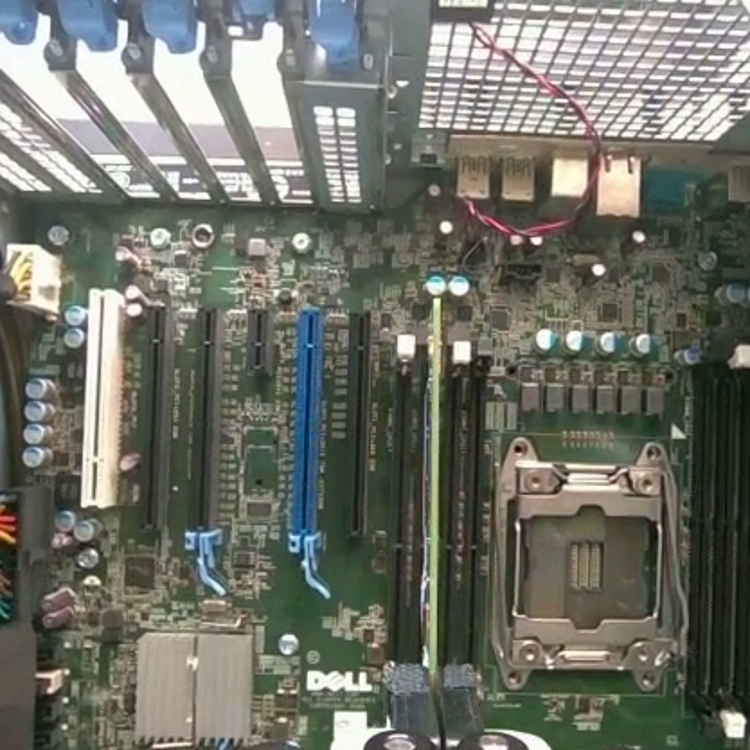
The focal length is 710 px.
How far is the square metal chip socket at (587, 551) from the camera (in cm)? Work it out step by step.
Actual span ≈ 8.5 cm
Edges: (586, 669), (588, 464)
Apparent span = √((588 − 586)² + (669 − 464)²) = 205 px
Distance = focal length × actual span ÷ apparent span = 710 × 8.5 ÷ 205 = 29.4 cm
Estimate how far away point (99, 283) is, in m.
0.295
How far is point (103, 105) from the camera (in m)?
0.209
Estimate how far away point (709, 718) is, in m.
0.284
